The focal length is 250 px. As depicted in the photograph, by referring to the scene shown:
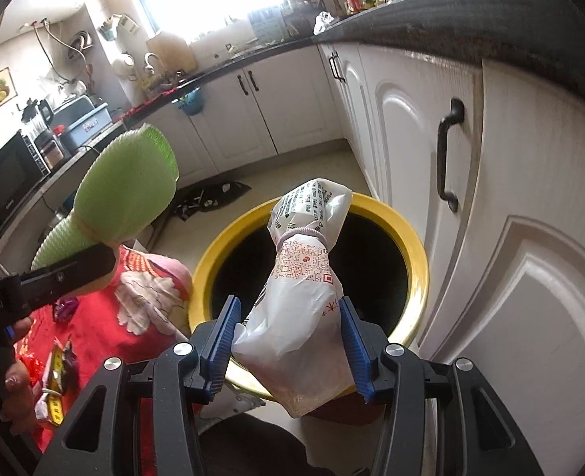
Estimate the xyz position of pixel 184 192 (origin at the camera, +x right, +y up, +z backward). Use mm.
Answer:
(-782, 331, -1642)

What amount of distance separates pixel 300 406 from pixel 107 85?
2.170 meters

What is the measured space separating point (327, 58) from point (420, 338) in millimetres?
1175

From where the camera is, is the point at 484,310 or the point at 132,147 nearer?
the point at 132,147

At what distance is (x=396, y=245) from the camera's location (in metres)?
0.269

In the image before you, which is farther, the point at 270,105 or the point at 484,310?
the point at 270,105

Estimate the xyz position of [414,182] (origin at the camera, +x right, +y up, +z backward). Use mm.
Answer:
(201, 92, -363)

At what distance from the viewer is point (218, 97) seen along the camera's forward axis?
1175 millimetres

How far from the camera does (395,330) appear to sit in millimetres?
189

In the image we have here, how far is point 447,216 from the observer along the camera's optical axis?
0.257 metres

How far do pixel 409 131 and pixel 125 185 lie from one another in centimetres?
35.8

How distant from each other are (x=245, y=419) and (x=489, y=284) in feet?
1.029

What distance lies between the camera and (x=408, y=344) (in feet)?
0.561

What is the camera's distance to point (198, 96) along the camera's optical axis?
1.112 meters

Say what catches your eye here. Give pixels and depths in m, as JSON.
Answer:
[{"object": "white printed plastic bag", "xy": [303, 299], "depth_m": 0.096}, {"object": "yellow-rimmed bin", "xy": [415, 251], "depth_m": 0.235}]

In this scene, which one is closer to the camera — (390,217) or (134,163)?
(134,163)

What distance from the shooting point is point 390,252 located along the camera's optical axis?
0.957ft

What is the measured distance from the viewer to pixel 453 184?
22.0cm
